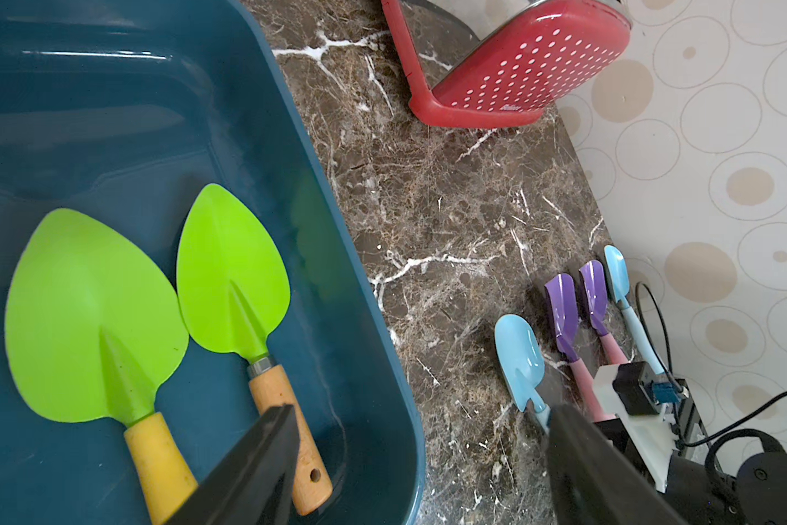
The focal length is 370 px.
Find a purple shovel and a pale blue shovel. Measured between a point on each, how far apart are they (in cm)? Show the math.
Purple shovel: at (560, 286), depth ≈ 49.0 cm
Pale blue shovel: at (523, 365), depth ≈ 41.5 cm
Offset in the image plane ≈ 9.7 cm
Depth offset = 49.0 - 41.5 = 7.5 cm
Total distance = sqrt(offset in the image plane^2 + depth offset^2) = sqrt(9.7^2 + 7.5^2) = 12.3 cm
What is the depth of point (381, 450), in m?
0.251
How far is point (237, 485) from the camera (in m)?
0.067
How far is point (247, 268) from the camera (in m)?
0.261
